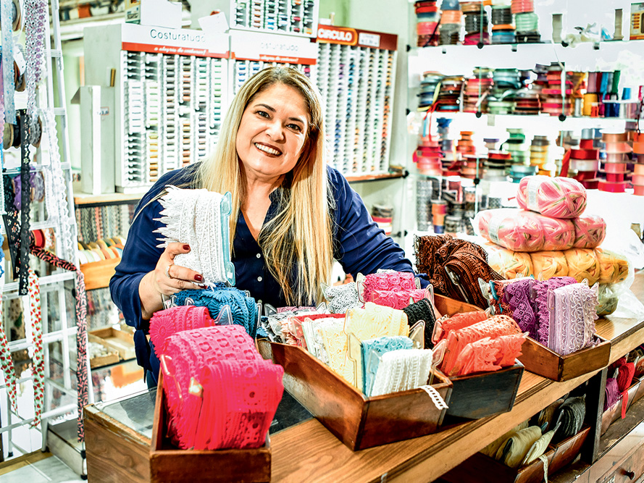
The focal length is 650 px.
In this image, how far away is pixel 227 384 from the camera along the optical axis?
985 millimetres

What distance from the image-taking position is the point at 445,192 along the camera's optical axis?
14.6 feet

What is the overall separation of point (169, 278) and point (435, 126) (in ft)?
10.8

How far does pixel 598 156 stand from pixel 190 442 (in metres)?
3.23

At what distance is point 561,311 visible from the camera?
1616mm

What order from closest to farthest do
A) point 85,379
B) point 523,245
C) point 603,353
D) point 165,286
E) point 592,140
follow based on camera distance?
point 165,286 → point 603,353 → point 523,245 → point 85,379 → point 592,140

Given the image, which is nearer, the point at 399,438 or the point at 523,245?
the point at 399,438

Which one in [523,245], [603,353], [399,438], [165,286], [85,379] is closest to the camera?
[399,438]

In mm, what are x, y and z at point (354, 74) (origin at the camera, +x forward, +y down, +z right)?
(4262, -1093, 214)

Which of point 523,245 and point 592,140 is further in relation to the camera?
point 592,140

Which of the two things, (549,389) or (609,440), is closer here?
(549,389)

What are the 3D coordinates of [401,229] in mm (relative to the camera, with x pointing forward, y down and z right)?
(4703, -84, 577)

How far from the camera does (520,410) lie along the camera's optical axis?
1.51 meters

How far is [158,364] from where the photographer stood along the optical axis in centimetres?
163

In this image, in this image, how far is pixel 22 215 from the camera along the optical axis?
101 inches

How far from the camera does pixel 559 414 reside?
1.88 metres

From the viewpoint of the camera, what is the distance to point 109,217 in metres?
3.55

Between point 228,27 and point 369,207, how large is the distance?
1.79 meters

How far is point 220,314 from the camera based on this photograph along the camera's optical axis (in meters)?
1.33

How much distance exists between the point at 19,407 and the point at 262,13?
8.59ft

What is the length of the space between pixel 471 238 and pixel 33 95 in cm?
180

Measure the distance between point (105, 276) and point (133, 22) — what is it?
1.28 m

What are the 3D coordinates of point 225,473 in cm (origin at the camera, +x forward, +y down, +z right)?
(103, 37, -15)
